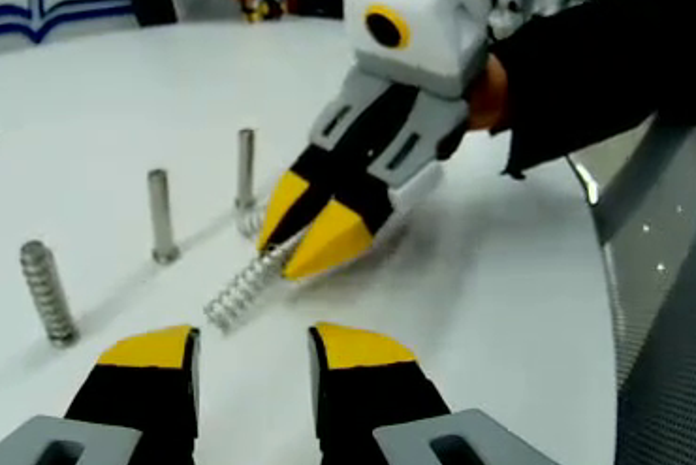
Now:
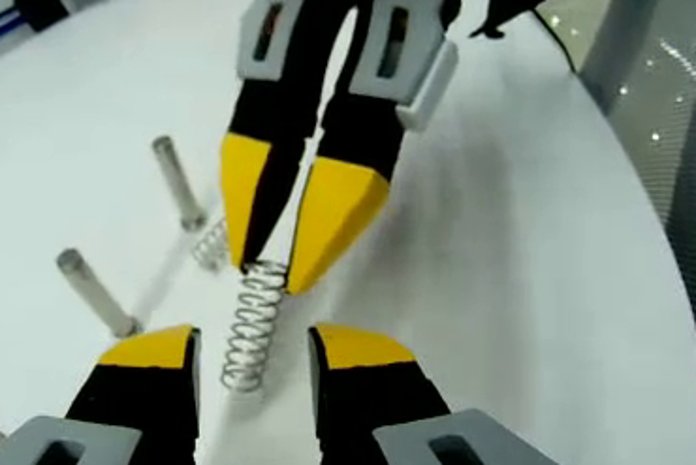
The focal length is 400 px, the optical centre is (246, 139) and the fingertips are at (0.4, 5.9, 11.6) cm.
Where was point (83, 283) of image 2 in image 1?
[158, 196]
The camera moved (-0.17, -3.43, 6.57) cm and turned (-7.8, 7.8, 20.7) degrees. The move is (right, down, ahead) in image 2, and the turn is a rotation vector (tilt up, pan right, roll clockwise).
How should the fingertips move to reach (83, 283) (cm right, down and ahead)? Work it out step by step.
Same point in image 1: (158, 196)
Lens distortion: too large to triangulate
Estimated depth ≈ 14.4 cm
Right of the camera ≈ -6.5 cm
Down from the camera ≈ 5.8 cm
From the fingertips = (right, down, depth) - fingertips = (-6.5, 5.8, 14.4) - (0.4, 5.9, 11.6) = (-6.9, -0.1, 2.8) cm
If I closed now, would that point be between the fingertips? no
